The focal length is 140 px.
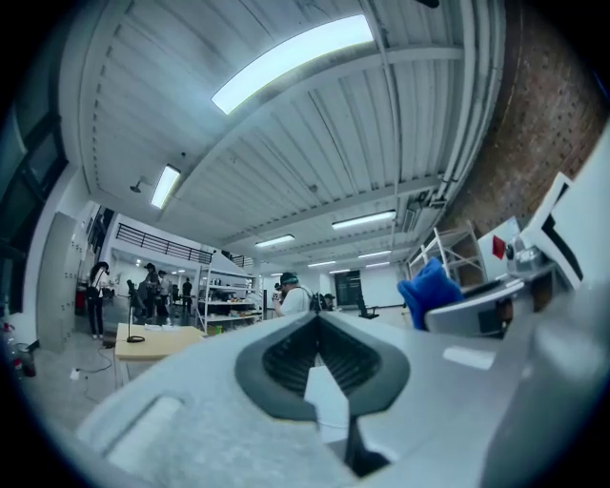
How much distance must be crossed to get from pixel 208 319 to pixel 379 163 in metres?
4.547

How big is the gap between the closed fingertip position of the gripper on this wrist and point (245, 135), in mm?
1843

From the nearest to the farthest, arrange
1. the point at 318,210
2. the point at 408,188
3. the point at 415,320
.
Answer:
1. the point at 415,320
2. the point at 408,188
3. the point at 318,210

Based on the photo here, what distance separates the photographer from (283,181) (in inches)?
80.41

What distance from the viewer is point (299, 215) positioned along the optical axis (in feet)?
9.377

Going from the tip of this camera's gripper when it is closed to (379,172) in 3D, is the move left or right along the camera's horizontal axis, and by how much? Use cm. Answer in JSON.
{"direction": "right", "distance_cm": 101.6}

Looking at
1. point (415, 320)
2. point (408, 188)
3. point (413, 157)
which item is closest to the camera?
point (415, 320)

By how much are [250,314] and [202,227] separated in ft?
9.262

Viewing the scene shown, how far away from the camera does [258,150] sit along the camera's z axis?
4.871 ft

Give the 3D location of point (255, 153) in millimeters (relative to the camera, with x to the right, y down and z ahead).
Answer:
(-679, -1078, 1535)

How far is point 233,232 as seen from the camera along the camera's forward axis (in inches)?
139.30

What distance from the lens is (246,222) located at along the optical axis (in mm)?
3128

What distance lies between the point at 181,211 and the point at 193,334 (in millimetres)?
2519

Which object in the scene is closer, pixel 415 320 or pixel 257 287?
pixel 415 320

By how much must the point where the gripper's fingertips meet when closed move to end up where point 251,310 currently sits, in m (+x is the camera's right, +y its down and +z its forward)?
(-1.857, 2.085, 3.856)

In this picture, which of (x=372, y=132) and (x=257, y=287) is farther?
(x=257, y=287)

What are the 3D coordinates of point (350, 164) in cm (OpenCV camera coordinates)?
(53.6, -105.2, 177.9)

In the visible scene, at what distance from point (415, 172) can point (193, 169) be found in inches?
130.72

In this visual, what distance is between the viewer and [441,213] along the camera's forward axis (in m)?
2.226

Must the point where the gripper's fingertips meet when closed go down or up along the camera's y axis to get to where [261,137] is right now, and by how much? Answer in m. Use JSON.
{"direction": "up", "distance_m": 1.210}

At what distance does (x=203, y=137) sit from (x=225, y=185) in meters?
0.844

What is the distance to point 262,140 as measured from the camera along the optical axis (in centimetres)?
137.4

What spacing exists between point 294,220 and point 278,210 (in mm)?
378

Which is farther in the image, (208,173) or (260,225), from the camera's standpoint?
(260,225)

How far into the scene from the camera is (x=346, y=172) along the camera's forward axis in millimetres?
1904

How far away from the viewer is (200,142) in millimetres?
1224

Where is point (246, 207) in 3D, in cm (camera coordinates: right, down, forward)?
(-124.9, -65.7, 257.9)
